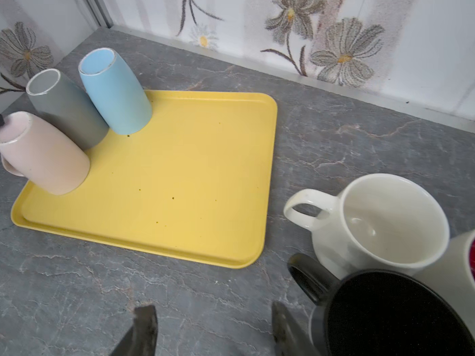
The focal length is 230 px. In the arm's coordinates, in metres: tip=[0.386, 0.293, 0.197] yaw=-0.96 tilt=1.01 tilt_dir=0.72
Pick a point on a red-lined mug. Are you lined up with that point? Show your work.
Red-lined mug: at (470, 289)
Going straight down, the gripper lands at: (239, 327)
Gap right in the picture: about 0.179 m
Gap up in the picture: about 0.019 m
Picture right, in the arm's axes = (cos(yaw), sin(yaw)) = (cos(-0.96), sin(-0.96)) = (0.574, -0.819)
Picture up, in the arm's axes = (-sin(yaw), cos(yaw)) = (0.819, 0.574)
Move = gap right * picture right + gap up * picture up = 0.179 * (0.574, -0.819) + 0.019 * (0.819, 0.574) = (0.118, -0.136) m
New position = tip + move = (0.386, 0.293) + (0.118, -0.136) = (0.504, 0.157) m
Length of the move = sqrt(0.118^2 + (-0.136)^2) = 0.180 m
Lined up (within 0.02 m)? 0.180 >= 0.02, so no
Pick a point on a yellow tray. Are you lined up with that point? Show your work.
Yellow tray: at (173, 192)
Going straight down, the gripper lands at: (239, 327)
Gap right in the picture: about -0.085 m
Gap up in the picture: about 0.162 m
Picture right, in the arm's axes = (cos(yaw), sin(yaw)) = (cos(-0.96), sin(-0.96)) = (0.574, -0.819)
Picture up, in the arm's axes = (-sin(yaw), cos(yaw)) = (0.819, 0.574)
Move = gap right * picture right + gap up * picture up = -0.085 * (0.574, -0.819) + 0.162 * (0.819, 0.574) = (0.084, 0.163) m
New position = tip + move = (0.386, 0.293) + (0.084, 0.163) = (0.470, 0.456) m
Length of the move = sqrt(0.084^2 + 0.163^2) = 0.183 m
Lined up (within 0.02 m)? 0.183 >= 0.02, so no
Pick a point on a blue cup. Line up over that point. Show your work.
Blue cup: at (114, 89)
Going straight down, the gripper lands at: (239, 327)
Gap right in the picture: about -0.156 m
Gap up in the picture: about 0.284 m
Picture right, in the arm's axes = (cos(yaw), sin(yaw)) = (cos(-0.96), sin(-0.96)) = (0.574, -0.819)
Picture up, in the arm's axes = (-sin(yaw), cos(yaw)) = (0.819, 0.574)
Move = gap right * picture right + gap up * picture up = -0.156 * (0.574, -0.819) + 0.284 * (0.819, 0.574) = (0.143, 0.291) m
New position = tip + move = (0.386, 0.293) + (0.143, 0.291) = (0.529, 0.584) m
Length of the move = sqrt(0.143^2 + 0.291^2) = 0.324 m
Lined up before moving (within 0.02 m)? 0.324 >= 0.02, so no
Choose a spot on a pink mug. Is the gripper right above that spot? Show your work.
Pink mug: at (40, 154)
Going straight down, the gripper lands at: (239, 327)
Gap right in the picture: about -0.246 m
Gap up in the picture: about 0.189 m
Picture right, in the arm's axes = (cos(yaw), sin(yaw)) = (cos(-0.96), sin(-0.96)) = (0.574, -0.819)
Picture up, in the arm's axes = (-sin(yaw), cos(yaw)) = (0.819, 0.574)
Move = gap right * picture right + gap up * picture up = -0.246 * (0.574, -0.819) + 0.189 * (0.819, 0.574) = (0.014, 0.310) m
New position = tip + move = (0.386, 0.293) + (0.014, 0.310) = (0.400, 0.603) m
Length of the move = sqrt(0.014^2 + 0.310^2) = 0.310 m
Lined up (within 0.02 m)? 0.310 >= 0.02, so no
